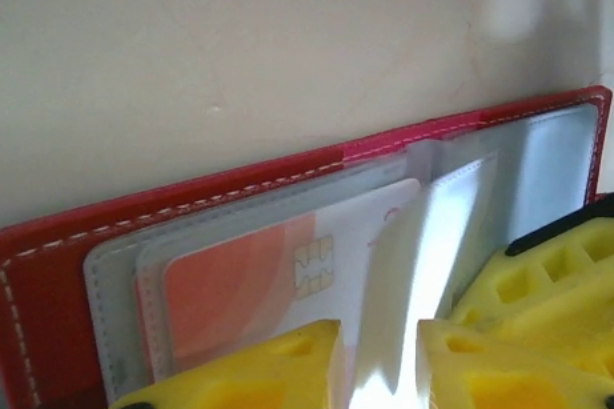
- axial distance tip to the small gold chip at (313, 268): 0.012 metres
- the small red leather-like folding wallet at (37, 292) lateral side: left
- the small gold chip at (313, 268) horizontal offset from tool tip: left by 0.013 metres
